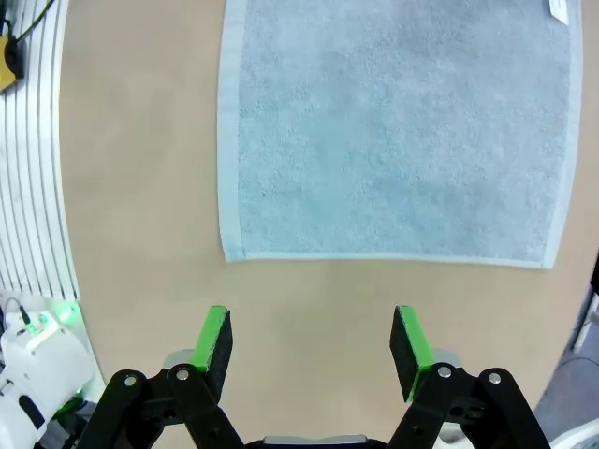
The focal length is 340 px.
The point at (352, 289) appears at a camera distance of 12.0in.
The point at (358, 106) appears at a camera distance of 10.1in.
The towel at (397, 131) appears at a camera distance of 10.3in.
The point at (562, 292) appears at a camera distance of 12.1in.
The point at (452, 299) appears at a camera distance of 12.1in.
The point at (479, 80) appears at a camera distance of 9.6in.
